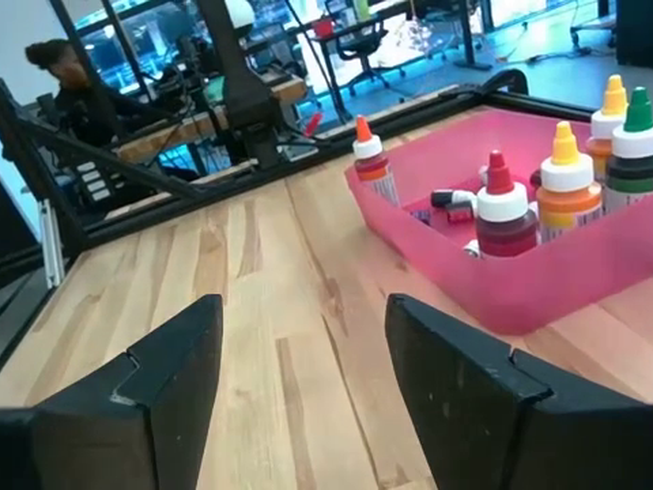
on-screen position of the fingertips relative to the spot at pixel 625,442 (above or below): above
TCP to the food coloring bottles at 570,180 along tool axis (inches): 6.8
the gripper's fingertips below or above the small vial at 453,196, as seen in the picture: below
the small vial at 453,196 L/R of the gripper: right
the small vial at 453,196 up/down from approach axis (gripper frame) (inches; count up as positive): -2.0
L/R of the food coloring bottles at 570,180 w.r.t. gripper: right
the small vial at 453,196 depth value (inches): 16.9
